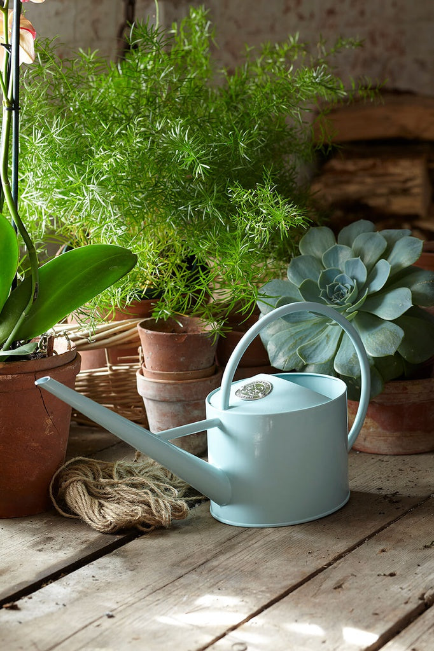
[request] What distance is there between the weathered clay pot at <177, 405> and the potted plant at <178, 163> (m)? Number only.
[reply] 0.31
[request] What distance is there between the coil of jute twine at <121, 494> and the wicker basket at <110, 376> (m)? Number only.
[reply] 0.28
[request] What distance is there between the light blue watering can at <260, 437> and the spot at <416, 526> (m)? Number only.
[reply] 0.20
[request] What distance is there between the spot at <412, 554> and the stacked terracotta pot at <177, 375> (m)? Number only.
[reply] 0.40
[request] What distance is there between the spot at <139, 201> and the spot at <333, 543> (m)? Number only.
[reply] 0.50
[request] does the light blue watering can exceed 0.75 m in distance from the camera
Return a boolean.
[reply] True
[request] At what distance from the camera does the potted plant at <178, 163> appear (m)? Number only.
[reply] 1.42
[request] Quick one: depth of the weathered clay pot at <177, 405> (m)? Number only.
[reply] 1.43
